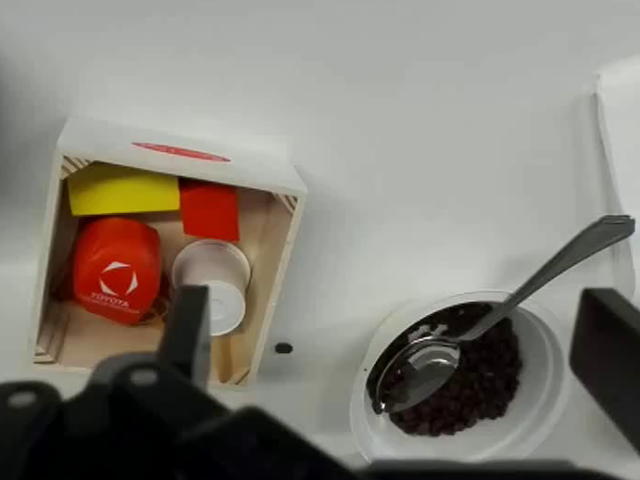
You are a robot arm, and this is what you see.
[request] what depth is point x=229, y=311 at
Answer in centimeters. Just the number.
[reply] 39.1
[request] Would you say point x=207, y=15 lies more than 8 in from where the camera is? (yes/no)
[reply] Yes
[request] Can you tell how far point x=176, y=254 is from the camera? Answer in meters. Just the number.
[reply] 0.403
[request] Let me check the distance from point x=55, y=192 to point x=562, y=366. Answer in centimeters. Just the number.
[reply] 36.6
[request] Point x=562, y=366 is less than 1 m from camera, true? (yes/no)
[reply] Yes
